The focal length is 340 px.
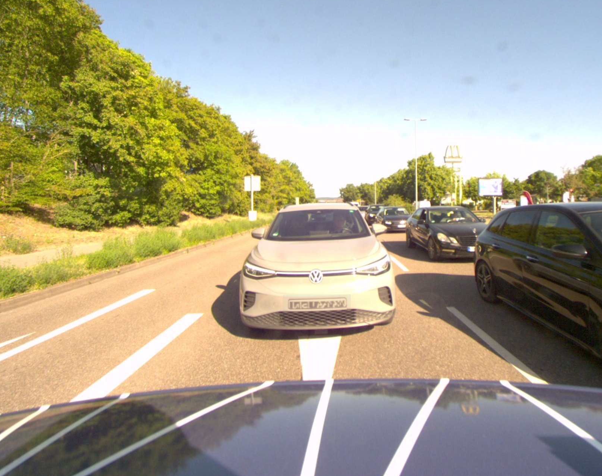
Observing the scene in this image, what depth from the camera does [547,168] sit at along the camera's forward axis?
191 ft

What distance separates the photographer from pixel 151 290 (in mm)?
7918

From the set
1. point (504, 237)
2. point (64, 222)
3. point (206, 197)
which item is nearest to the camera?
point (504, 237)

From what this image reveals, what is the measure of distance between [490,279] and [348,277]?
2644 mm

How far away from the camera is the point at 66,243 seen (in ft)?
45.6

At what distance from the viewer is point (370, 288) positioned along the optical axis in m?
3.79

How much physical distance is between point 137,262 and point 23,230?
665 cm

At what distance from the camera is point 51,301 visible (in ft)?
23.5

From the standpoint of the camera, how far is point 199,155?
27.6 meters

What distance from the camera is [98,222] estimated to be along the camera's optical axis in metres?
16.2

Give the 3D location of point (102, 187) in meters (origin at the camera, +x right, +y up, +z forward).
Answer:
(-8.43, 2.21, 15.33)

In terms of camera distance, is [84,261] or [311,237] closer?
[311,237]

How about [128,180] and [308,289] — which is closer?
[308,289]

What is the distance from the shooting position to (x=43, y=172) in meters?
15.7

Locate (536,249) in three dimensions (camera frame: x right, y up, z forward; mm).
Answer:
(2782, -140, 3785)

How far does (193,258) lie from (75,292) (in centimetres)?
480

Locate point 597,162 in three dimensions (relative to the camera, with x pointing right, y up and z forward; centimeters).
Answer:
(5601, 1403, 5826)

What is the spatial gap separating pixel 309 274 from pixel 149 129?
609 inches

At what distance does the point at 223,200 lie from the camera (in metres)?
31.2

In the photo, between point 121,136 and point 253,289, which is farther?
point 121,136

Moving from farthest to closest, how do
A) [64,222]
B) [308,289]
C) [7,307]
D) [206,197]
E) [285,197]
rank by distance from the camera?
1. [285,197]
2. [206,197]
3. [64,222]
4. [7,307]
5. [308,289]

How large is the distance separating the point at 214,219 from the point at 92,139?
1835cm

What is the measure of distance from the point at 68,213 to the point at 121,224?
2728mm
